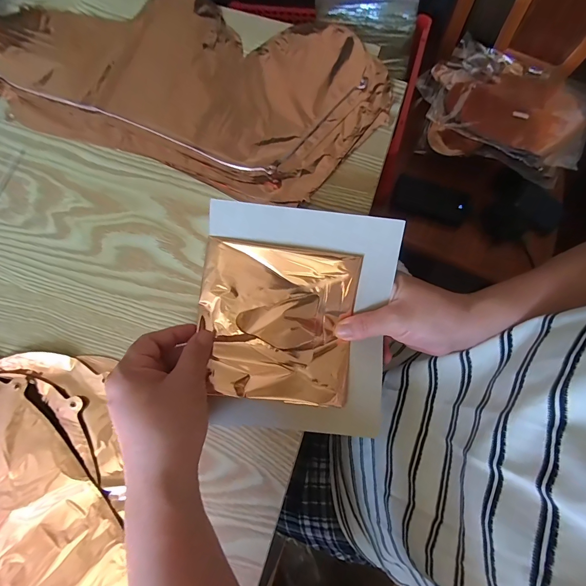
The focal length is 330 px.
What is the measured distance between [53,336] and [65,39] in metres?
0.355

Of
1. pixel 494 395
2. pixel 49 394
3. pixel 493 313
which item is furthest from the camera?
pixel 49 394

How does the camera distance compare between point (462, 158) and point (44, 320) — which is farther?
point (462, 158)

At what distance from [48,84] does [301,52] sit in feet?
0.970

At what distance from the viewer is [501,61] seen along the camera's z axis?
2.408 feet

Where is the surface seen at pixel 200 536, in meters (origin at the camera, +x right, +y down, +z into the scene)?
(-0.057, 0.151, 0.200)

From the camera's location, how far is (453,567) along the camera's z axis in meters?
0.207

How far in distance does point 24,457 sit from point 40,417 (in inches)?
1.32

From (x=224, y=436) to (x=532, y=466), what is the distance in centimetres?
22.9

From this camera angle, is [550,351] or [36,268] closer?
[550,351]

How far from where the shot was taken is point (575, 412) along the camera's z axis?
7.09 inches

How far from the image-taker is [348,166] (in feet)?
1.208

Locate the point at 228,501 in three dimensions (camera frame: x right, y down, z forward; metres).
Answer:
(-0.055, 0.179, 0.277)

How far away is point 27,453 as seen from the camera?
28.5 centimetres

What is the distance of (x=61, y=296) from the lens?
0.335m

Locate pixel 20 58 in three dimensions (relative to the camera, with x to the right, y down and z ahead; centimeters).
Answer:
(-31.2, -26.8, 40.6)

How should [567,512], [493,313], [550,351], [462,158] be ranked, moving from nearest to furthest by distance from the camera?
1. [567,512]
2. [550,351]
3. [493,313]
4. [462,158]

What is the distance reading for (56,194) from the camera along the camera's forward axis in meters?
0.367

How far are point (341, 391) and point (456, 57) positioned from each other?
82.8 centimetres

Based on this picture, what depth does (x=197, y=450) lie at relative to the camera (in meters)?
0.222

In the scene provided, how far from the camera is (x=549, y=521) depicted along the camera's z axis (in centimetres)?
16.5

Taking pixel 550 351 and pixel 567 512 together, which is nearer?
pixel 567 512

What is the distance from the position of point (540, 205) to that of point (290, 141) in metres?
0.593
